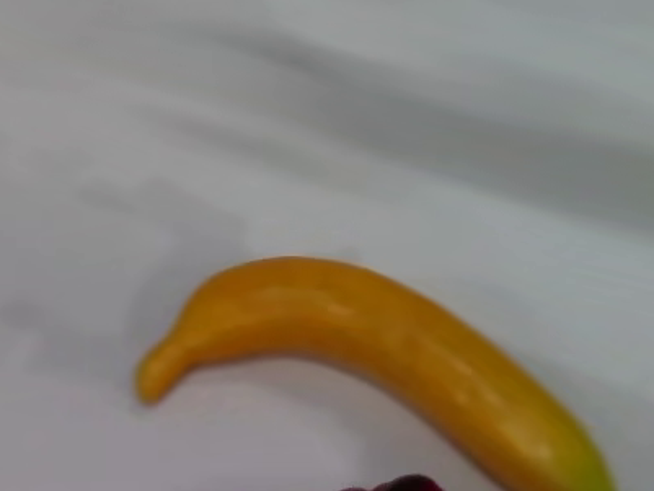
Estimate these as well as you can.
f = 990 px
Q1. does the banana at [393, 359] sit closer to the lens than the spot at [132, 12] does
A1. yes

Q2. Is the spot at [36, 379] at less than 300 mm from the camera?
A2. no

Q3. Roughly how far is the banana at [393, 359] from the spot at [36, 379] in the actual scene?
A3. 14.4 cm

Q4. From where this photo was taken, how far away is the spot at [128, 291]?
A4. 42.8 cm

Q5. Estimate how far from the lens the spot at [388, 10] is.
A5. 55.2 cm

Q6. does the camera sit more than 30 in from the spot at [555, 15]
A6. no

